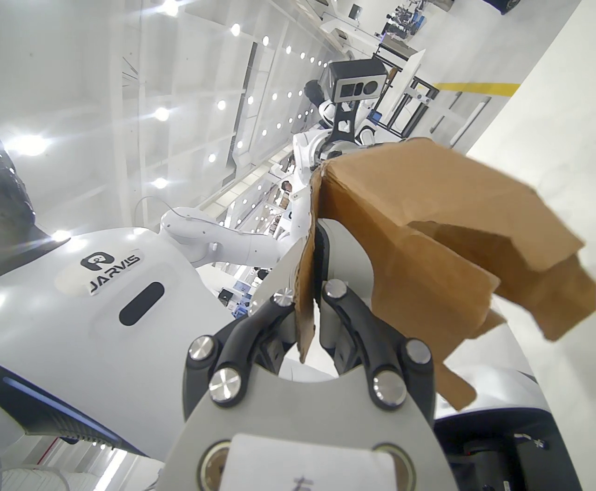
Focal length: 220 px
Of point 213,309 and point 315,50, the camera is closer to point 213,309.
In this photo, of point 562,172 and point 126,313, the one closer to the camera is point 126,313.
Comparing point 515,121 and point 254,433, the more distant object is point 515,121.
The camera's distance to point 80,156 comes out to 329.9 cm.
From point 126,313 to point 515,121 it is 77.4 cm.
Measured point to point, point 315,50 and point 80,156 are 635.8 cm apart.
